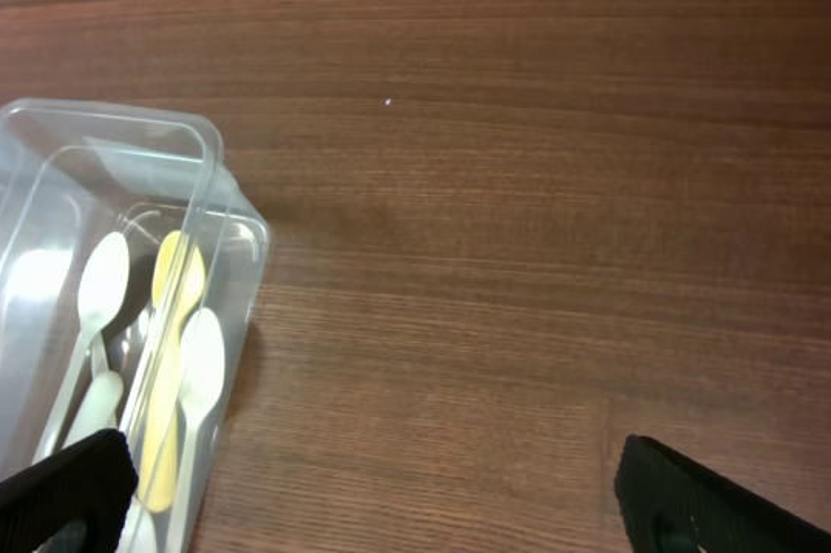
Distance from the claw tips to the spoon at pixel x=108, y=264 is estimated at 266 mm.
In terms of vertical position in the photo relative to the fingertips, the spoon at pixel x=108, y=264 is further up.
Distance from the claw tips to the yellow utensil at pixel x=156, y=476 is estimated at 227 mm.
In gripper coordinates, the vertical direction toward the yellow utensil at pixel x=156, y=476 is down.
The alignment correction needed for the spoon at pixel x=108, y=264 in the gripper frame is 162 mm to the left and 50 mm down.
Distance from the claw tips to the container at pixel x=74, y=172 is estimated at 287 mm.
